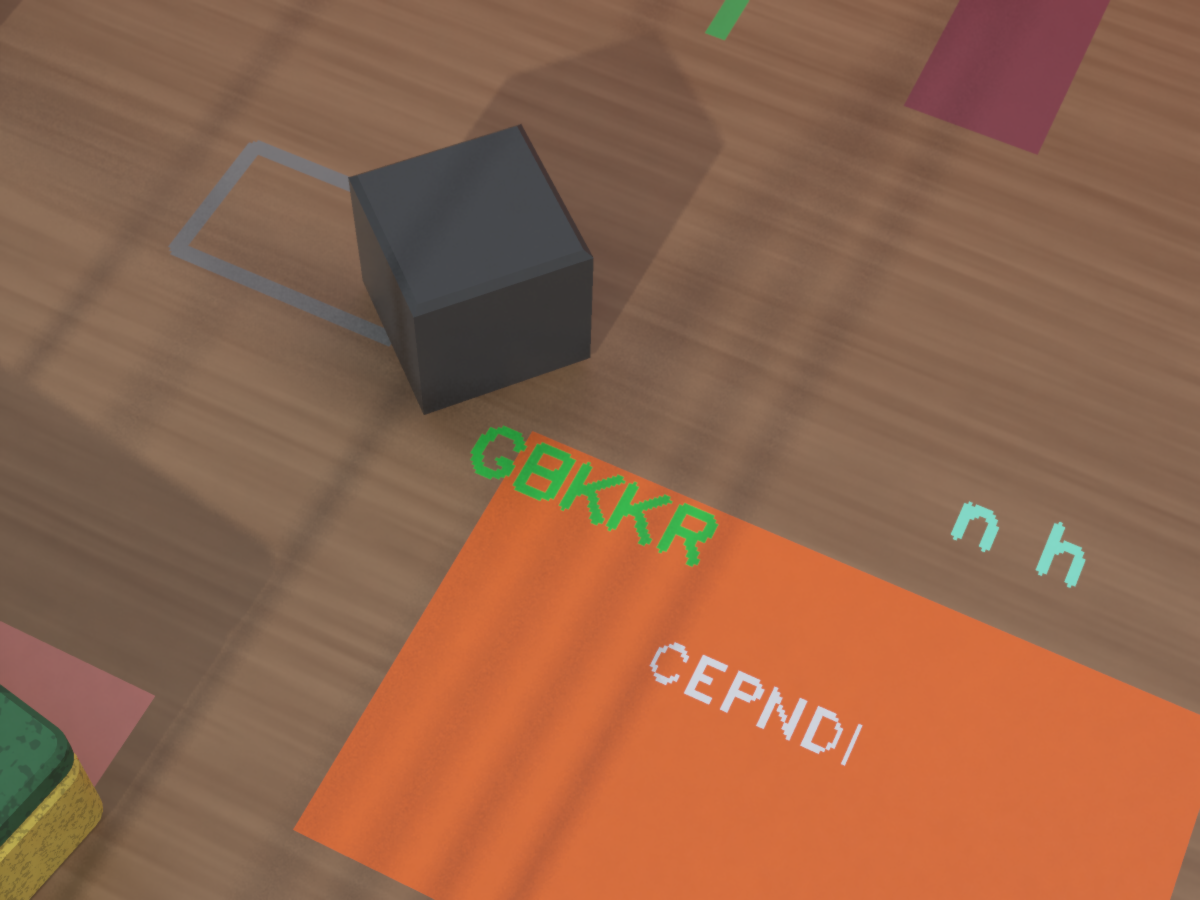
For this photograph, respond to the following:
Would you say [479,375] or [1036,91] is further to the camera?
[1036,91]

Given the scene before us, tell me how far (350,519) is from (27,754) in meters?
0.064

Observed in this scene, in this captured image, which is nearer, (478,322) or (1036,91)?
(478,322)

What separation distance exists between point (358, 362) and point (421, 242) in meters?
0.030

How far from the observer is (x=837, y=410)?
286 millimetres

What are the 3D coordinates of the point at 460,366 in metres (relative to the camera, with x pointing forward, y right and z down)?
(0.276, -0.021, -0.013)

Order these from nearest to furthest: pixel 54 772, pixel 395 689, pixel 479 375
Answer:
pixel 54 772 < pixel 395 689 < pixel 479 375

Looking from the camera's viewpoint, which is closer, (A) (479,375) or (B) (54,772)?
(B) (54,772)

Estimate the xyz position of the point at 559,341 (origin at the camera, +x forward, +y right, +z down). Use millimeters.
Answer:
(281, -6, -17)

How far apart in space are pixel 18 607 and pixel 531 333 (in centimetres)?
8.4

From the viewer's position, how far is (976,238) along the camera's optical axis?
30.5 centimetres

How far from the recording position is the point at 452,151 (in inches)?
10.85

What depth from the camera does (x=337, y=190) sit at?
0.307 m

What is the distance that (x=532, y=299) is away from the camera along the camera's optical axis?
0.269 metres

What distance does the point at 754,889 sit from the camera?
0.246m

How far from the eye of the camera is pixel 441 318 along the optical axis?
0.865ft

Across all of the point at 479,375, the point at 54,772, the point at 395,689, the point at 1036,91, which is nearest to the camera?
the point at 54,772

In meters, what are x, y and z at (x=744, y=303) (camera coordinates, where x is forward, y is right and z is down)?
(0.297, 0.023, -0.024)

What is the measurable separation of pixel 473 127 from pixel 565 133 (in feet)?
0.052

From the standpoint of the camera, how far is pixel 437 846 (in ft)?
0.813

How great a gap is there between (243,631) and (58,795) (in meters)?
0.040

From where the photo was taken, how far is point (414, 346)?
0.881 ft

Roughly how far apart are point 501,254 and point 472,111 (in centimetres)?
6.0
